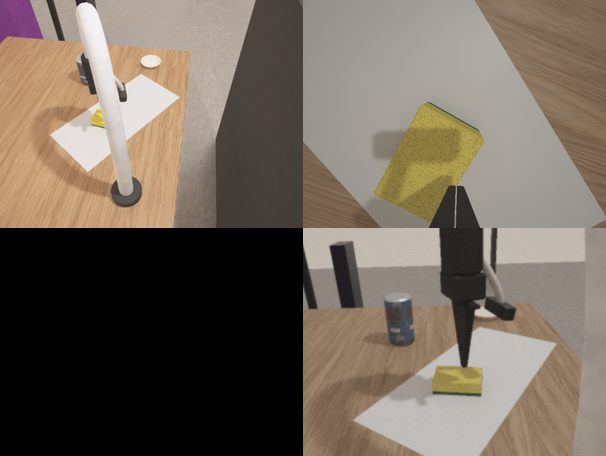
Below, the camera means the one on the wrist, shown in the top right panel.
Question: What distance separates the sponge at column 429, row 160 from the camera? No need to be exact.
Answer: 12 cm

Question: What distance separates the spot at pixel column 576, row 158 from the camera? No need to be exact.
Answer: 15 cm

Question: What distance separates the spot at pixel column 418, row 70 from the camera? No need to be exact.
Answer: 14 cm

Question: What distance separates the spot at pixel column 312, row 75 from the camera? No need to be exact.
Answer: 14 cm

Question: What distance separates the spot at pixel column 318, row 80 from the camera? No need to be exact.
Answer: 14 cm

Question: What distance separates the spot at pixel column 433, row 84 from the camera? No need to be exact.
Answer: 14 cm

